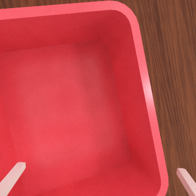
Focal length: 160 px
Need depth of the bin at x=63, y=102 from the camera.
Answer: Around 19.4 cm.
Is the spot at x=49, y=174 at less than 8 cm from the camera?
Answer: no
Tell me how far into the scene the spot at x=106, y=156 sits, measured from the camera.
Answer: 20.4 cm from the camera.
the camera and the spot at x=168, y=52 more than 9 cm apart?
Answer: yes
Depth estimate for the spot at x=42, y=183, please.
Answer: About 18.9 cm.
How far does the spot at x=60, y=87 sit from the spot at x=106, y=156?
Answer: 10.7 cm or so.
